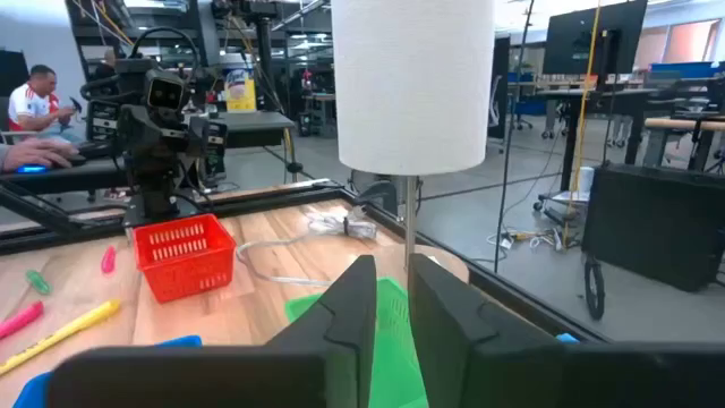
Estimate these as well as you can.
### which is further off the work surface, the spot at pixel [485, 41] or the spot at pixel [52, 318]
It's the spot at pixel [485, 41].

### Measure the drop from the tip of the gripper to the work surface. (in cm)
I'd estimate 20.4cm.

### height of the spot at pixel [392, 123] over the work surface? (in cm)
It's 21.4cm up.

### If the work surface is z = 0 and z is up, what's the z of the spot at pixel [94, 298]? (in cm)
Its height is 0.0cm.

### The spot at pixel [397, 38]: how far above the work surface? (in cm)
It's 28.4cm up.

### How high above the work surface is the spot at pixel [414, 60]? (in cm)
Its height is 26.6cm.

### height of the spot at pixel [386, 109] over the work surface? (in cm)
It's 22.6cm up.

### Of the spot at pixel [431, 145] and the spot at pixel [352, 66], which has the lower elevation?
The spot at pixel [431, 145] is lower.

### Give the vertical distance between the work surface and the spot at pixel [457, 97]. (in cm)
It's 23.4cm up.

